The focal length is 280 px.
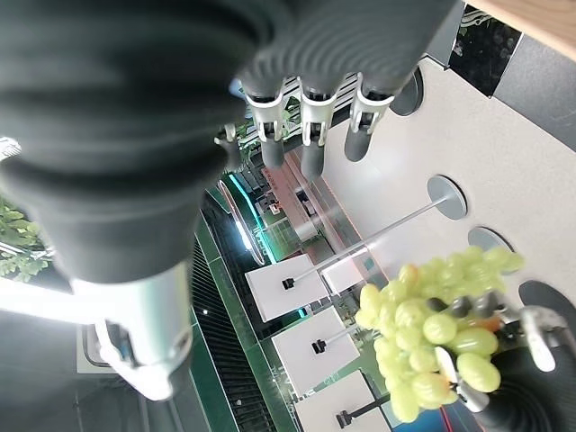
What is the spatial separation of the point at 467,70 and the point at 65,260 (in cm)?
63.4

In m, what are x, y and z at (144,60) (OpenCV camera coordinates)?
(-0.021, -0.027, 0.046)

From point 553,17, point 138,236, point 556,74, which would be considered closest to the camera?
point 138,236

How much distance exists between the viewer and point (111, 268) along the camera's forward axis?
7.4 centimetres

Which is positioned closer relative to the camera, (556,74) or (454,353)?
(454,353)

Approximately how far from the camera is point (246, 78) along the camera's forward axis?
8.7 cm

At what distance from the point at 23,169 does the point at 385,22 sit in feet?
0.268

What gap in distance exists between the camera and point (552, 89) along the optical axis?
0.382 meters

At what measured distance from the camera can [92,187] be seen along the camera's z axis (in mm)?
55

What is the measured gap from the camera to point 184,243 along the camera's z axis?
8.1 centimetres

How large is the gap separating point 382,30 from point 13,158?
0.083m

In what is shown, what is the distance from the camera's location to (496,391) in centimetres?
23.8

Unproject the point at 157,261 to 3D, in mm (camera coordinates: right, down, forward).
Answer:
(-32, 9, 79)

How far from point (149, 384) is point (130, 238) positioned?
0.212 ft

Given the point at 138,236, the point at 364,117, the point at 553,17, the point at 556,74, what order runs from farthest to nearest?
the point at 556,74 → the point at 553,17 → the point at 364,117 → the point at 138,236

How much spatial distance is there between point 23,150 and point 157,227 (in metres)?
0.028

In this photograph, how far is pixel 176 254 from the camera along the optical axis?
82mm

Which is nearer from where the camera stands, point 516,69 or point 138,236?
point 138,236

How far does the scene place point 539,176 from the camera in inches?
38.62

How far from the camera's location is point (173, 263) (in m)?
0.083

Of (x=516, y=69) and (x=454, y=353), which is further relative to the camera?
(x=516, y=69)

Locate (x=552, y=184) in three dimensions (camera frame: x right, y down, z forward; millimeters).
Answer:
(928, -151, 957)
